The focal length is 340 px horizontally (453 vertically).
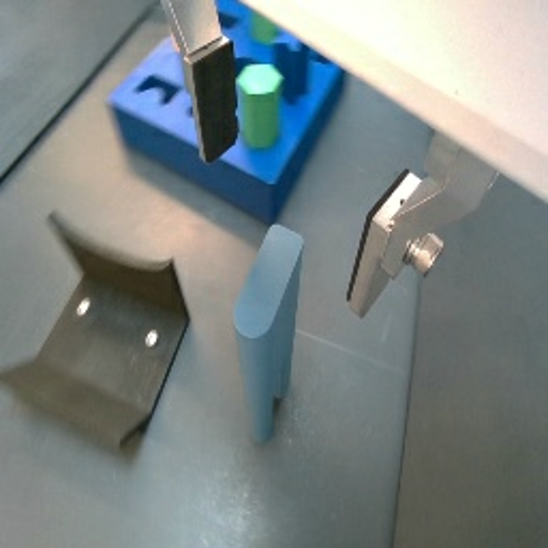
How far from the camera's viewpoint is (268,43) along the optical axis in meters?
0.447

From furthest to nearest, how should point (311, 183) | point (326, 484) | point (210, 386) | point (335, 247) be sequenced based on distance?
point (311, 183) > point (335, 247) > point (210, 386) > point (326, 484)

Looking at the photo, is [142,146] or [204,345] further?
[142,146]

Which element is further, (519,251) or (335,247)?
(335,247)

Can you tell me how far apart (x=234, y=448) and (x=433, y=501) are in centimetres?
15.2

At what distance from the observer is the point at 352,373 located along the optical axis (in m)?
0.304

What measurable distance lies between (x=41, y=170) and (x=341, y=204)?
0.376m

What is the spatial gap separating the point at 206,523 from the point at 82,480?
0.105 meters

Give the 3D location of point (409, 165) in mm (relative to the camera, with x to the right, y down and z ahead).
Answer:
(179, -102, 418)

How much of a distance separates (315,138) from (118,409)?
31.9 centimetres

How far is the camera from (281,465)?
0.271 metres

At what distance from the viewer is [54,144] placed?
0.439m

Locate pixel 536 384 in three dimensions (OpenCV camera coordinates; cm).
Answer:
(17.8, 5.5, 21.9)

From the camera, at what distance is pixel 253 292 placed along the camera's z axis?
16.4 centimetres

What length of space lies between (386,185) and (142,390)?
0.318 metres

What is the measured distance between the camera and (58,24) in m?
0.477

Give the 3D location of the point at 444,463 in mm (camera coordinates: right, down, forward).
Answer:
(128, 103, 240)

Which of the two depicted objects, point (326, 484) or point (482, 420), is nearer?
point (482, 420)

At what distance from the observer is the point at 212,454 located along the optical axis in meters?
0.275

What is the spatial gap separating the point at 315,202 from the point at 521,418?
247 mm

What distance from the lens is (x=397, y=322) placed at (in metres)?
0.326

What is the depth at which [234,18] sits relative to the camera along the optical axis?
18.94 inches

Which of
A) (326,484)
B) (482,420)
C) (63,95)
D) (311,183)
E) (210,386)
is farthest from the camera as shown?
(63,95)
